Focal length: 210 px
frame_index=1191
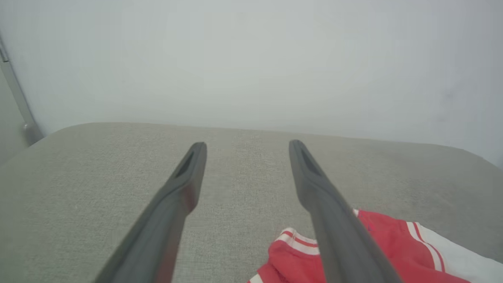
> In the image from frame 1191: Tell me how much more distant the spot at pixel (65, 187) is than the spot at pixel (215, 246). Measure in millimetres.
57
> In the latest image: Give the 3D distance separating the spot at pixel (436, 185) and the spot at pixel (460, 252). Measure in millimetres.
150
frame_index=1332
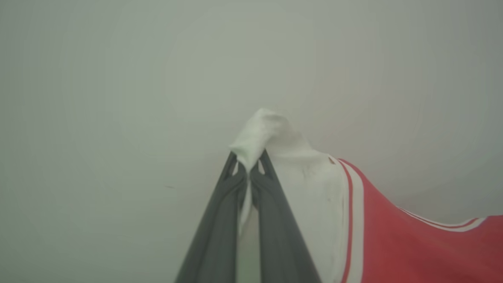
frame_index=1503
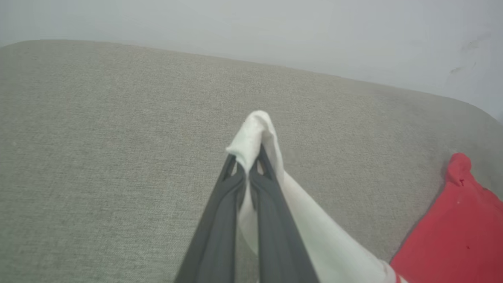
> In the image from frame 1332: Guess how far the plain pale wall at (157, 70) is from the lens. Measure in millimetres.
281
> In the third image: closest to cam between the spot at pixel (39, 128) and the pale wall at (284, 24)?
spot at pixel (39, 128)
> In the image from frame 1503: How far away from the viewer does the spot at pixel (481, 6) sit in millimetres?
494
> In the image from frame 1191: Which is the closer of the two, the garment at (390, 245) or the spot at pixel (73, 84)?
garment at (390, 245)
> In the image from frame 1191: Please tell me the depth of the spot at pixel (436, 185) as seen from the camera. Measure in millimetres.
380
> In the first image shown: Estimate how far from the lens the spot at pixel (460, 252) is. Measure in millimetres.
265
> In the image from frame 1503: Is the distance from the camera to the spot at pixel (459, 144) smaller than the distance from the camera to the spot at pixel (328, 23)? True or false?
True
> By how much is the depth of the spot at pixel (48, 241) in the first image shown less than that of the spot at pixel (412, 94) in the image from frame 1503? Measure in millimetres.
202
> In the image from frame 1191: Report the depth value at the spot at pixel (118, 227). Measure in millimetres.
262
